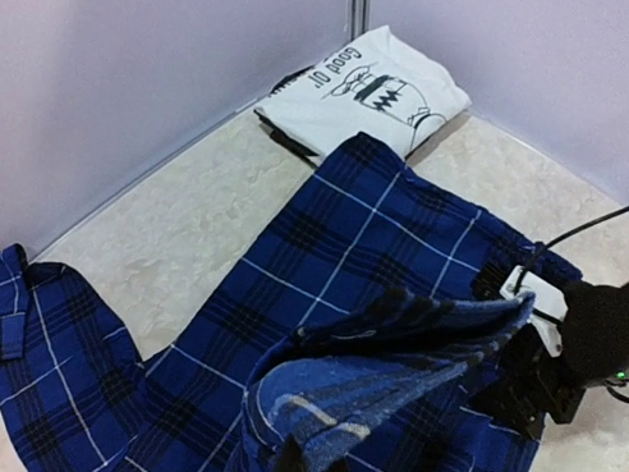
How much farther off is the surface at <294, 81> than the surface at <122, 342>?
~157 mm.
